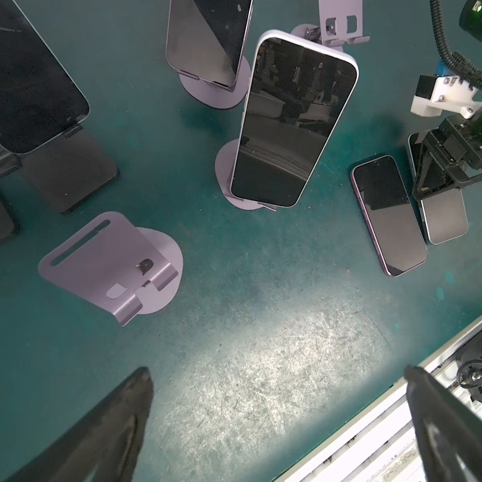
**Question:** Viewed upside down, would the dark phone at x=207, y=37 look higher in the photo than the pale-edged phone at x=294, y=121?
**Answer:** No.

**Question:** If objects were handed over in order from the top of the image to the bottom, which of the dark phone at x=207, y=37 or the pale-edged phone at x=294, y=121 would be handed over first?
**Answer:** The dark phone.

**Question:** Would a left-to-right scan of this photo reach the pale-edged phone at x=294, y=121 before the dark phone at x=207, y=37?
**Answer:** No.

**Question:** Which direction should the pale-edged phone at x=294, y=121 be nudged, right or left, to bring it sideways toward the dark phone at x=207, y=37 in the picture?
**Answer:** Left.

